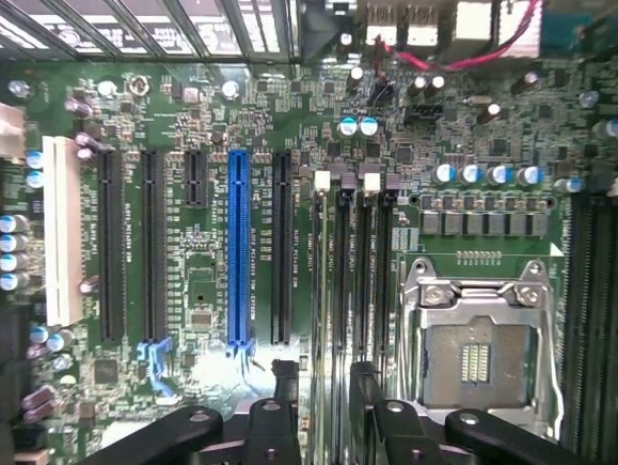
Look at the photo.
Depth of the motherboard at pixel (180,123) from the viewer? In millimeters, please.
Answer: roughly 203 millimeters
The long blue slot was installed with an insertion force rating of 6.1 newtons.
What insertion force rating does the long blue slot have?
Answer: The long blue slot has an insertion force rating of 6.1 newtons.
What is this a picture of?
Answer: It shows a close view of a computer motherboard with a black robotic gripper reaching in from the bottom.
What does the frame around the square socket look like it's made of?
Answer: It looks like it's made of silver-colored metal.
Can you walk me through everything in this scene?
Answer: A green circuit board packed with small components fills most of the view, with long black, white and blue slots on the left and a metal-framed square socket at the lower right. Tall, narrow memory slots stand near the middle, and a pink-red wire runs across the top right. Black gripper fingers reach in from the bottom edge.
